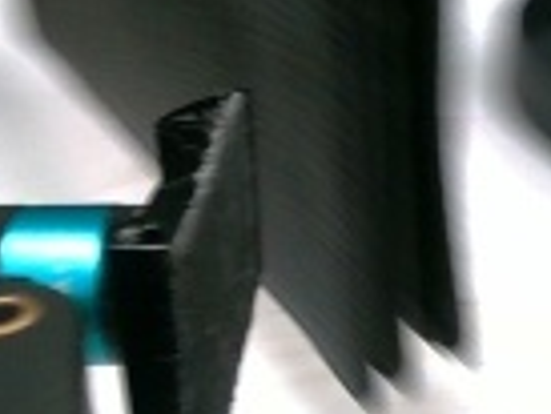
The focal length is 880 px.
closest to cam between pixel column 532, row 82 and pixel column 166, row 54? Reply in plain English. Pixel column 166, row 54, it seems.
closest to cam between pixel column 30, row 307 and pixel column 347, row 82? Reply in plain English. Pixel column 30, row 307, it seems.
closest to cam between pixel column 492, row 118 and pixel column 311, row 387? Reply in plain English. Pixel column 311, row 387, it seems.
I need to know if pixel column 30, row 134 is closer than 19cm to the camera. No.
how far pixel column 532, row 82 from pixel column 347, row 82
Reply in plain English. I get 24.3cm.
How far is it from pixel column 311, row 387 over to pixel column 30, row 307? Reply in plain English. About 17.3cm, straight-line.
